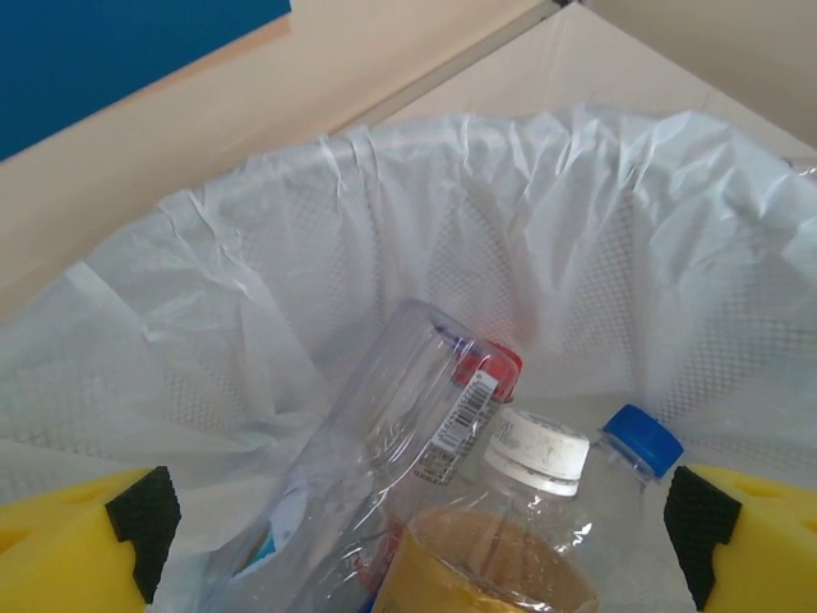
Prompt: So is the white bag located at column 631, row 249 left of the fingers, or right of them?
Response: right

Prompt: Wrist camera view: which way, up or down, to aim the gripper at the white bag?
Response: up

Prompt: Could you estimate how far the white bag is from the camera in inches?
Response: 6.3

